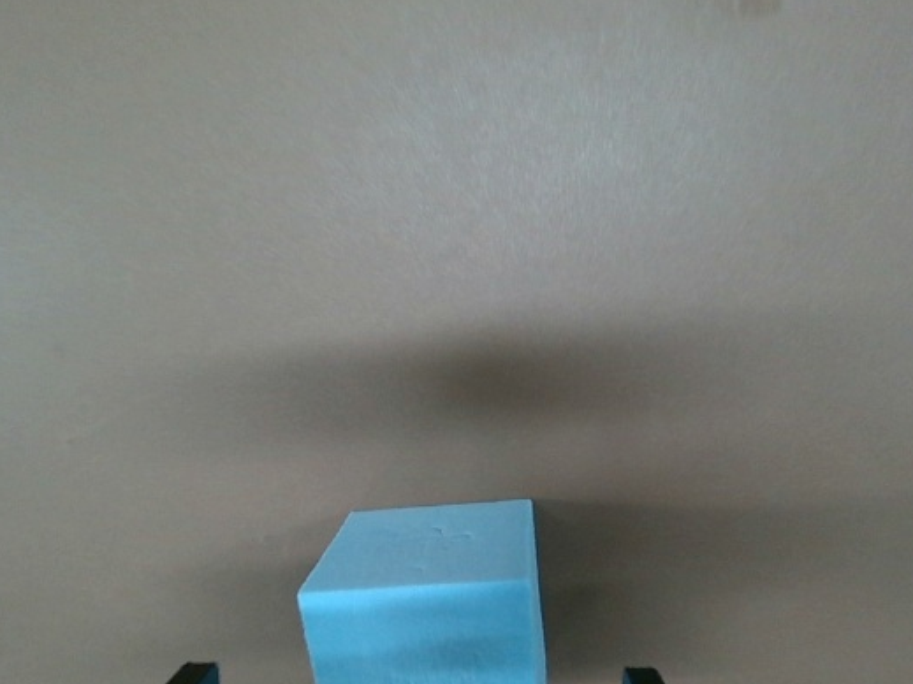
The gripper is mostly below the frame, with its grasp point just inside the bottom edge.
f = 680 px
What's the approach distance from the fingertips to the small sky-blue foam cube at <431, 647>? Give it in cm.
approximately 0.8 cm
